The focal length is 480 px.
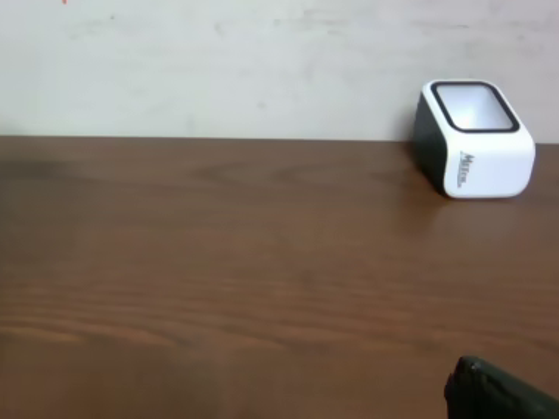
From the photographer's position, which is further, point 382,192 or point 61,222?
point 382,192

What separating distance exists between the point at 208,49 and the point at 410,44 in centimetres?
23.5

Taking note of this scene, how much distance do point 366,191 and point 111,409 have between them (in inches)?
13.48

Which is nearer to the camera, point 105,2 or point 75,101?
point 105,2

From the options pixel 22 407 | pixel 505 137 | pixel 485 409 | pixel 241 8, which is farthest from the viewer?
pixel 241 8

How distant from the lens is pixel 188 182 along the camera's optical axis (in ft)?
1.68

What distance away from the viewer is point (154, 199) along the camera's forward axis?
1.555 ft

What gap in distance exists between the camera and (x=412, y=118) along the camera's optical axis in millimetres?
629

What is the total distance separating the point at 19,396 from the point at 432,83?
0.49 meters

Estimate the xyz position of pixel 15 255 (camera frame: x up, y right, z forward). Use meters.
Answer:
(-0.040, -0.225, 0.381)

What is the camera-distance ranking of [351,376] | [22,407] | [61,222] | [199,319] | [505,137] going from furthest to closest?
[505,137], [61,222], [199,319], [351,376], [22,407]

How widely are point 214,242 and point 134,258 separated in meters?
0.07

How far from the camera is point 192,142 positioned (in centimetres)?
60.3

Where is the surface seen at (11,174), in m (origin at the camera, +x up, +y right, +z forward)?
(0.039, -0.301, 0.501)

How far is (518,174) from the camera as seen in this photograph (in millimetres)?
508

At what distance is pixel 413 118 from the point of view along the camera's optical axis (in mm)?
629

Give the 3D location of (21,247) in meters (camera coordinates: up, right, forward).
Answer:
(-0.033, -0.226, 0.391)

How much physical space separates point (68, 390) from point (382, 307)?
8.83 inches

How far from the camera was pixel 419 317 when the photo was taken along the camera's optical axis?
358 millimetres

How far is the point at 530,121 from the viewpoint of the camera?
2.111ft

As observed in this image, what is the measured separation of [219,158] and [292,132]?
0.375ft

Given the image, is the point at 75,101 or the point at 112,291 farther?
the point at 75,101

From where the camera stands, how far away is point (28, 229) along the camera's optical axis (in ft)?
1.36
